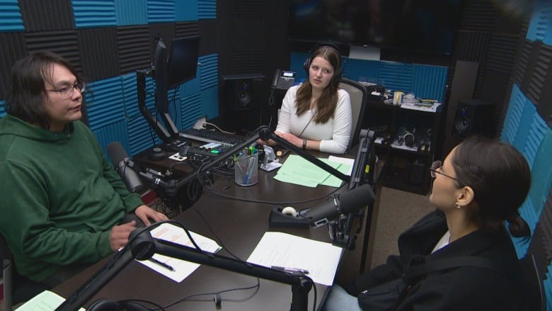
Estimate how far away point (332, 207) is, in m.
1.12
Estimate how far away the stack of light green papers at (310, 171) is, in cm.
185.4
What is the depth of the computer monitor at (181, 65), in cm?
237.7
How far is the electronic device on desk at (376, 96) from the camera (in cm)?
364.1
